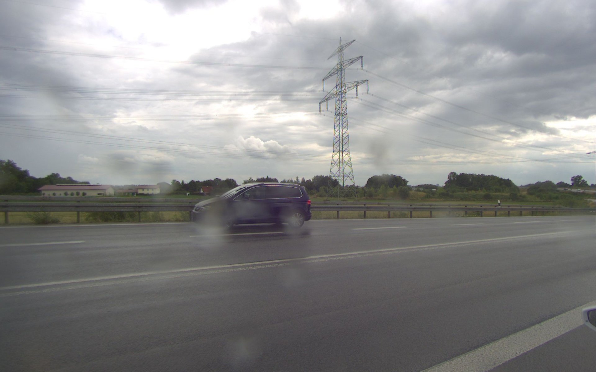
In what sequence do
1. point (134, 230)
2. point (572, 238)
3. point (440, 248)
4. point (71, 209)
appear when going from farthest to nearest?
1. point (71, 209)
2. point (572, 238)
3. point (134, 230)
4. point (440, 248)

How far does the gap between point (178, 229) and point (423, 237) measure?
7634 mm

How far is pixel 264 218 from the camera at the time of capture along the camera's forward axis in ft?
35.7

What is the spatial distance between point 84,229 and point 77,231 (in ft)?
0.78

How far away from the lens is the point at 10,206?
33.5 ft

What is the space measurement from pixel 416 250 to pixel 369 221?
631 cm

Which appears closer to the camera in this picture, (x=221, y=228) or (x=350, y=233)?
(x=350, y=233)

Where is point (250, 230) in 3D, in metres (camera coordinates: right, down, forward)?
(-1.64, 1.33, 9.93)

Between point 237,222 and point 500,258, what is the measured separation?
8587 mm

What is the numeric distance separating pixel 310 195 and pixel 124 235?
21.4 ft

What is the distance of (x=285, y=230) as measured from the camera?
33.1 ft

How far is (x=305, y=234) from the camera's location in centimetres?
940

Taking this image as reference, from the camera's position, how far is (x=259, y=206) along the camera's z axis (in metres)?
10.8

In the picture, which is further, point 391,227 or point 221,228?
point 391,227

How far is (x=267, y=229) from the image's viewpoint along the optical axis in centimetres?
1042

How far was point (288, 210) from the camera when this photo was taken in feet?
37.4

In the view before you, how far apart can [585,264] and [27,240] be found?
40.1 feet

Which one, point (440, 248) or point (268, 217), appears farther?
point (268, 217)

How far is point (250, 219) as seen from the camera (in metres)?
10.7

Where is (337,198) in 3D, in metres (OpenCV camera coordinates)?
(2.10, 0.55, 17.28)

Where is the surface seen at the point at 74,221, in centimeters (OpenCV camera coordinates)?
(-817, 114, 1107)

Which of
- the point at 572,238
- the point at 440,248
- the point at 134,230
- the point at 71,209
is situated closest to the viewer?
the point at 440,248

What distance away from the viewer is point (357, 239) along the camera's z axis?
8.78m
